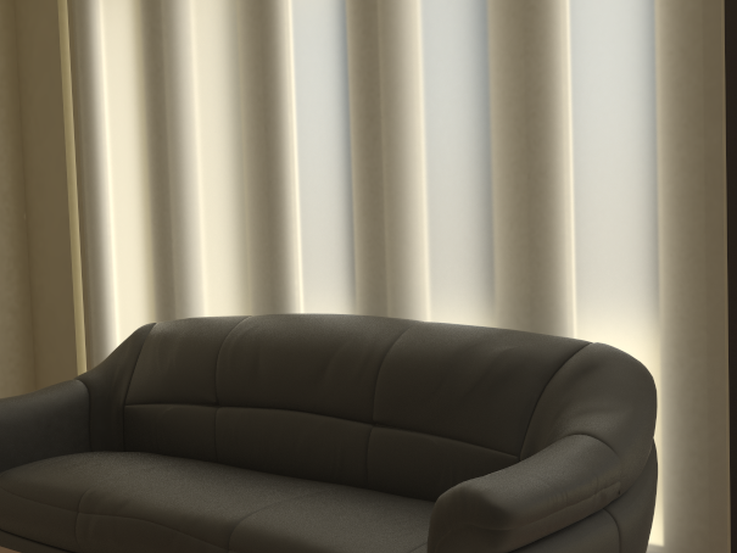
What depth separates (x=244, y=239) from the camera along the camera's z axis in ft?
13.6

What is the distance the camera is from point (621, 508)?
108 inches

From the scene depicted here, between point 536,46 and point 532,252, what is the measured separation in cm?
62

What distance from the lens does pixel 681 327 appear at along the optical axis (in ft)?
10.1

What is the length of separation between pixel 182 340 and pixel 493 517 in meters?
1.84

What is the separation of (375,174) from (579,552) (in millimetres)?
1618

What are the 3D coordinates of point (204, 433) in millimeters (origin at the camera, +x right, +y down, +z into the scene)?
(-566, 539, 3676)

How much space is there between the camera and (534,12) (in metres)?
3.32

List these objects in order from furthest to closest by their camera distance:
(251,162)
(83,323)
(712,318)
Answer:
(83,323) > (251,162) > (712,318)

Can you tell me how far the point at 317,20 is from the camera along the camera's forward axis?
385 cm

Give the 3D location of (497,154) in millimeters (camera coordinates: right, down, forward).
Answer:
(398, -380, 3425)

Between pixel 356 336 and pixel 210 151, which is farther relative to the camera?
pixel 210 151

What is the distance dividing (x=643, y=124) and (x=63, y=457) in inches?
85.6

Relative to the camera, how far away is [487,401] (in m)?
3.02

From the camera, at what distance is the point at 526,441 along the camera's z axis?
2.93 meters

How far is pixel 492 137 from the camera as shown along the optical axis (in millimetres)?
3431

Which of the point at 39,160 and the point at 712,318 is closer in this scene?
the point at 712,318

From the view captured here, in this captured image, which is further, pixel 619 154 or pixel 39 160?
pixel 39 160

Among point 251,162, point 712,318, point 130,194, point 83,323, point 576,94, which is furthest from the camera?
point 83,323

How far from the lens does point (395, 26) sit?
364 cm

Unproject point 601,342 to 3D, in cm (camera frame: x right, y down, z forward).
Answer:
(64, 18, 306)

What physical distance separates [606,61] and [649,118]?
0.22m

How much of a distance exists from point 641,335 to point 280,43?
5.56 ft
